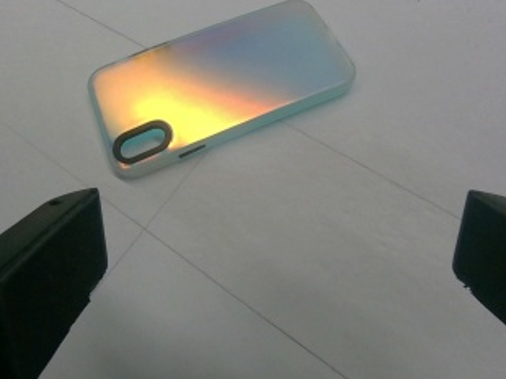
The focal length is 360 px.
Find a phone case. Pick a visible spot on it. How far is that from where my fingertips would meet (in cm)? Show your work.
Where the fingertips would meet: pixel (273, 203), depth ≈ 11.2 cm
Phone case: pixel (222, 84), depth ≈ 20.9 cm
Ahead = object depth - fingertip depth = 20.9 - 11.2 = 9.7 cm
Right of the fingertips ≈ -2.2 cm
Down from the fingertips ≈ -6.4 cm
Total distance = sqrt(ahead^2 + right^2 + down^2) = sqrt(9.7^2 + (-2.2)^2 + (-6.4)^2) = 11.8 cm
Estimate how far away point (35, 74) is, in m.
0.231
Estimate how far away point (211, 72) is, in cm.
21.3
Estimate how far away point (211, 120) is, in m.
0.199
